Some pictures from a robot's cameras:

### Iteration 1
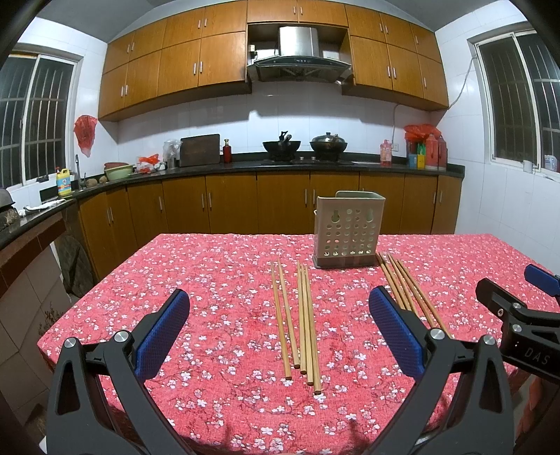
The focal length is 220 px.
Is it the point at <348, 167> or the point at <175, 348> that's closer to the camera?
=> the point at <175, 348>
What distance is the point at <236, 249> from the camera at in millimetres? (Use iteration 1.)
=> 508 millimeters

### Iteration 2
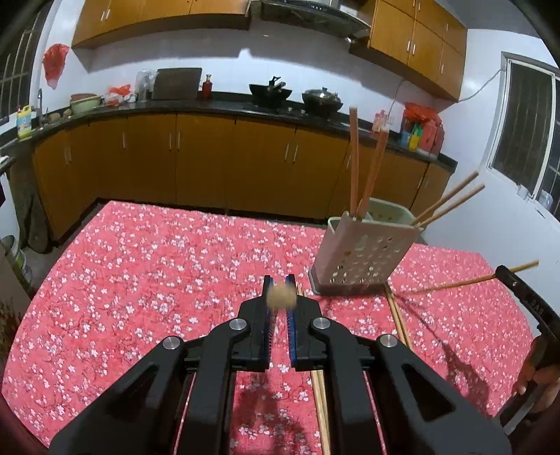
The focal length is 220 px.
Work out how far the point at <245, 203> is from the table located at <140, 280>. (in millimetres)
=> 1277 millimeters
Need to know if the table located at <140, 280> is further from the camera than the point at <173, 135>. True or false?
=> false
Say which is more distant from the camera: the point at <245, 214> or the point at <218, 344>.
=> the point at <245, 214>

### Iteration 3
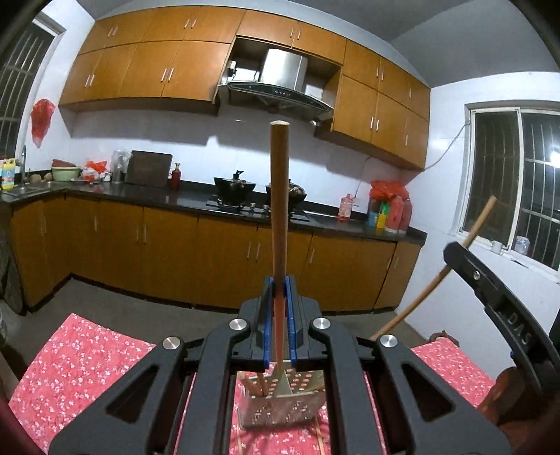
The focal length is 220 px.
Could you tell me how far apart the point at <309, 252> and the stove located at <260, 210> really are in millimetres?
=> 446 millimeters
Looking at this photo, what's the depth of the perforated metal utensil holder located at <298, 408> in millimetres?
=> 240 millimeters
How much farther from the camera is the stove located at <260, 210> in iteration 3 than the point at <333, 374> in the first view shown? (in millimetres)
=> 1293 millimeters
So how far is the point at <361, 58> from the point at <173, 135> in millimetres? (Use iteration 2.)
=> 1709 millimeters

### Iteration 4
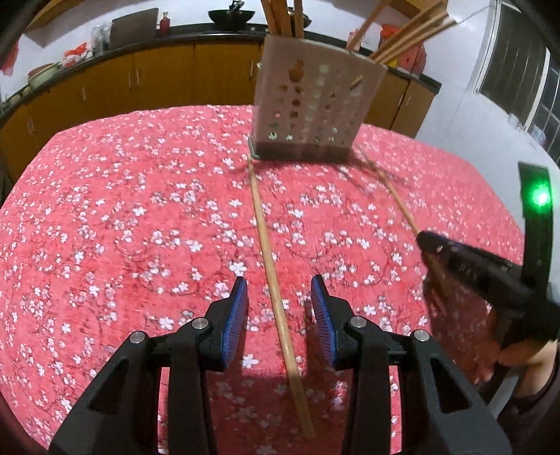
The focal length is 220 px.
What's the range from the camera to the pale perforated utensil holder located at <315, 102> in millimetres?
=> 196 millimeters
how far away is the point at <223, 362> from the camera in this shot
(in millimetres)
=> 65 millimeters
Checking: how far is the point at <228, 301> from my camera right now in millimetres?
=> 96 millimeters
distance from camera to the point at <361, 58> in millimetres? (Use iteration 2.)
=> 1394 millimeters
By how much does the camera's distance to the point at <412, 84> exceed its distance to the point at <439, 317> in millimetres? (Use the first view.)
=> 1157 millimeters

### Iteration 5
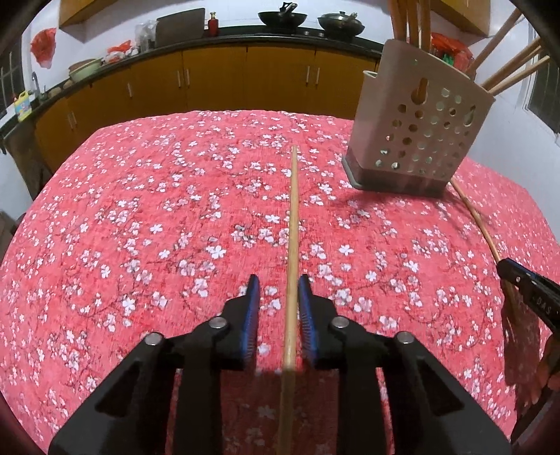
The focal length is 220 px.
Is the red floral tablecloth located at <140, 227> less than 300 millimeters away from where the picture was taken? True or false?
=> true
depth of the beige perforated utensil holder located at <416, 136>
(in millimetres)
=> 149 millimeters
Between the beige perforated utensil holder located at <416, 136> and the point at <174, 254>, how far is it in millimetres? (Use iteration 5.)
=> 217 millimeters
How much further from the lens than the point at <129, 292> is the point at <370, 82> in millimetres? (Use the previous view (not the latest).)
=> 59 millimeters
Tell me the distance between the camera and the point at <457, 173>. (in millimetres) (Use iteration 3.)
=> 1374 millimeters
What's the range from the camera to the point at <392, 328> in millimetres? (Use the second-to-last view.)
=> 139 millimeters
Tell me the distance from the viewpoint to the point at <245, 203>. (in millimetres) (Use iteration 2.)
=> 1511 millimeters
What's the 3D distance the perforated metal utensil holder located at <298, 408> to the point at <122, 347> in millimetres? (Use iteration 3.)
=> 377 millimeters
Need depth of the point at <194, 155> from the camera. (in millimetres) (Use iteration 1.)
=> 1899 millimeters
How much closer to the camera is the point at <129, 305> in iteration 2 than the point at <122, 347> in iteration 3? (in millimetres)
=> 97 millimeters
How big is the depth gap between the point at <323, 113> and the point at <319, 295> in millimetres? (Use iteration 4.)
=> 107 millimeters
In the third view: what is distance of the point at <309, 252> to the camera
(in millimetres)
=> 1482 millimeters
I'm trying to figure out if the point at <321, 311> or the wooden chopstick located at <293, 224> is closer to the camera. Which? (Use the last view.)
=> the point at <321, 311>
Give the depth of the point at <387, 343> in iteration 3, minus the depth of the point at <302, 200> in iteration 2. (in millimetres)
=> -1485 millimeters
